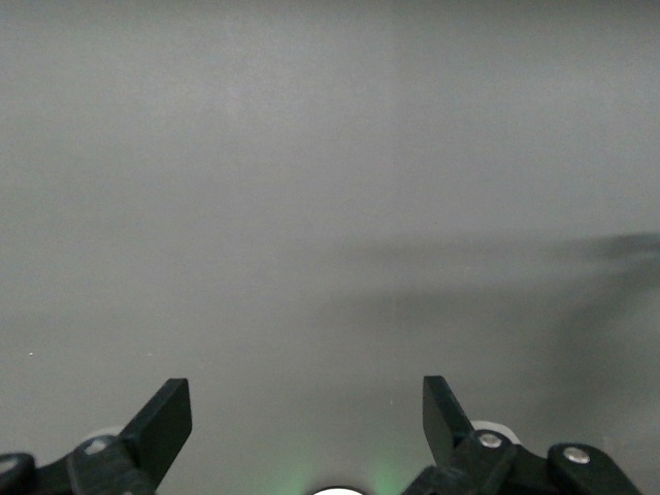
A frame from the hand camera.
camera depth of the point at 414,45 (inches):
20.3
the point at 572,368 compared to the point at 633,123, nearer:
point at 633,123
the point at 477,328 camera distance (inches):
24.3
the point at 32,463 distance from the point at 633,123 (inches):
27.1
the point at 218,55 camera distance (inches):
20.4
the point at 32,463 depth value (inches):
4.0
the point at 426,360 z-depth (inches):
24.8
